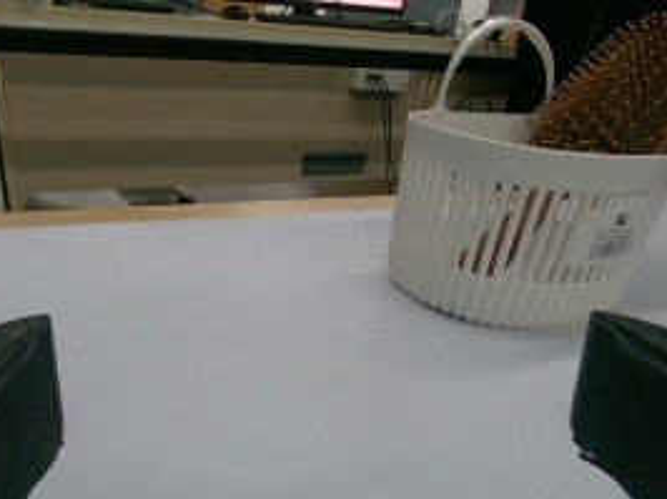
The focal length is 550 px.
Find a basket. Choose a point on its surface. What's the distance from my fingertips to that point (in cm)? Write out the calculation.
Where the fingertips would meet: pixel (305, 337), depth ≈ 11.4 cm
Basket: pixel (522, 226), depth ≈ 27.6 cm
Ahead = object depth - fingertip depth = 27.6 - 11.4 = 16.2 cm
Right of the fingertips ≈ 12.4 cm
Down from the fingertips ≈ -4.5 cm
Distance = √(ahead² + right² + down²) = √(16.2² + 12.4² + (-4.5)²) = 20.9 cm
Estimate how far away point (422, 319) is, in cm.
31.0
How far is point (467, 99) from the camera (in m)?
1.537
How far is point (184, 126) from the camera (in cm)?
141.8
